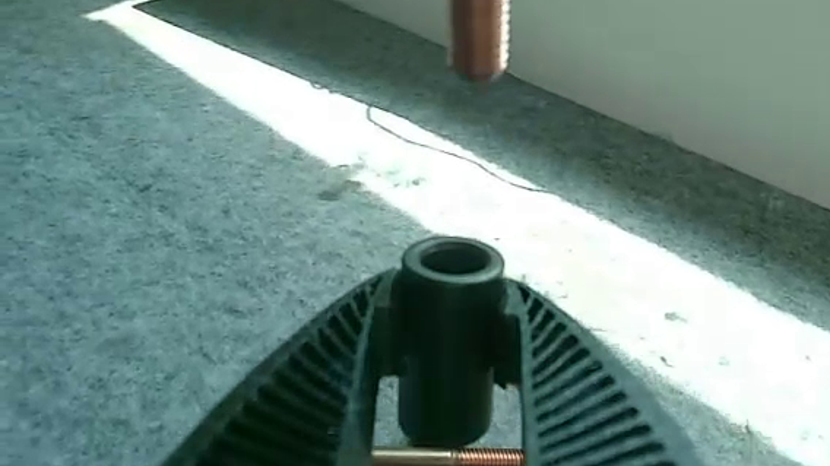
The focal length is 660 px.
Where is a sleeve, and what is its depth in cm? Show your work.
Location: (450, 322)
Edges: (449, 237), (449, 447)
Size in pixels = 447 - 237 = 210 px
Physical size ~ 3.9 cm
Distance = focal length * physical size / size in pixels = 660 * 3.9 / 210 = 12.3 cm
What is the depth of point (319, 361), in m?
0.098
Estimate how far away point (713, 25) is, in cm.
43.7
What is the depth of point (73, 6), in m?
0.536
